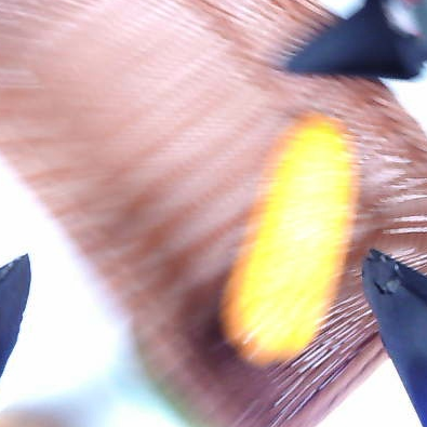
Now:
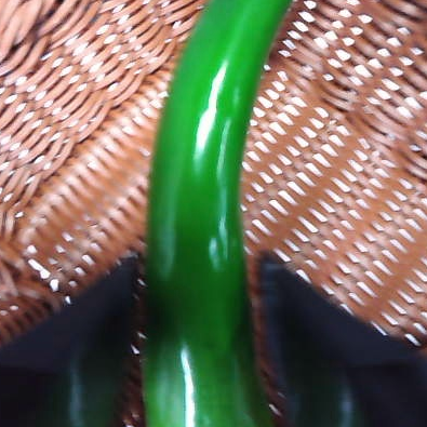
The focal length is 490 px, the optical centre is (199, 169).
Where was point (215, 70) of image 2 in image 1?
out of view
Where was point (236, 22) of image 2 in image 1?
out of view
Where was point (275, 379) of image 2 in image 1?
on the gripper
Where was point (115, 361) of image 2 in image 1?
on the gripper
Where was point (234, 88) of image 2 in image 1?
out of view
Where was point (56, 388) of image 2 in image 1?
on the gripper
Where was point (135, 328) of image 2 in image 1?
on the gripper
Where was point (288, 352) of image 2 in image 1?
on the gripper
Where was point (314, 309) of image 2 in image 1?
on the gripper
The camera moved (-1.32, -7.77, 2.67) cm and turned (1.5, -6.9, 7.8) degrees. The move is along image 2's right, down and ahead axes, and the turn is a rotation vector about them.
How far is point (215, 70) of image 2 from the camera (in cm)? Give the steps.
Same point in image 1: out of view, so can't triangulate
Estimated depth ~ 10.6 cm
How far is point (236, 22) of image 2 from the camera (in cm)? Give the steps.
Same point in image 1: out of view, so can't triangulate
Estimated depth ~ 10.9 cm
